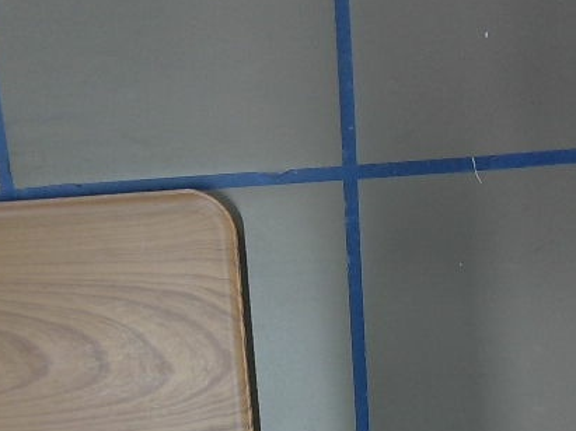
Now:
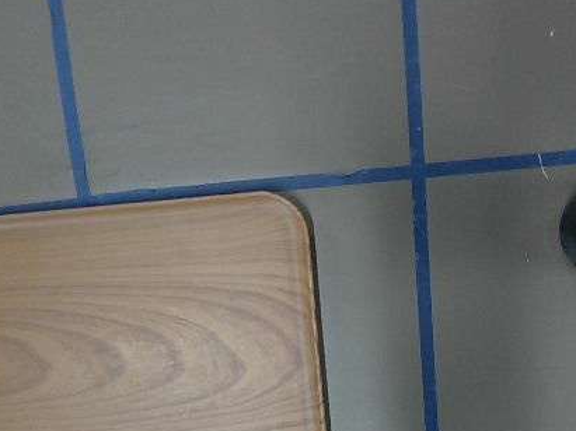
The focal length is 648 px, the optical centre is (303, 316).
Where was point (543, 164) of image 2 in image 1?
[476, 168]
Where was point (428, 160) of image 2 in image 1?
[360, 161]
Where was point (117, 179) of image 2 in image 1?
[41, 174]
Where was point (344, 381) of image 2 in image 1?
[274, 385]
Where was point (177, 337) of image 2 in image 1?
[103, 337]
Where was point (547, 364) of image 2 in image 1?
[480, 371]
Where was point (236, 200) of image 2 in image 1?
[163, 198]
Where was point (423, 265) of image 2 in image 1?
[355, 268]
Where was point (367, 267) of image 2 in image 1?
[298, 270]
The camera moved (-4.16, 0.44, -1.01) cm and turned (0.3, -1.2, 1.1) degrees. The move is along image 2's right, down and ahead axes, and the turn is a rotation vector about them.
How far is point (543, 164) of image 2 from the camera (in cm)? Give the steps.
Same point in image 1: (476, 168)
Lens distortion: small
Without the rotation = (476, 168) rotated by (-0.3, 1.2, -1.1) degrees = (488, 167)
Parallax in x = 488 - 543 = -55 px
Pixels from centre = 488 - 303 = 185 px
Depth = (focal length * move right - pixels from centre * move ahead) / parallax = (648 * (-4.16) - 185 * (-1.01)) / (-55) = (-2695.68 - (-186.85)) / (-55) = -2508.83 / (-55) = 45.6 cm
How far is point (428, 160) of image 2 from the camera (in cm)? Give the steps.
Same point in image 1: (360, 161)
Lens distortion: small
Without the rotation = (360, 161) rotated by (-0.3, 1.2, -1.1) degrees = (371, 163)
Parallax in x = 371 - 428 = -57 px
Pixels from centre = 371 - 303 = 68 px
Depth = (focal length * move right - pixels from centre * move ahead) / parallax = (648 * (-4.16) - 68 * (-1.01)) / (-57) = (-2695.68 - (-68.68)) / (-57) = -2627 / (-57) = 46.1 cm
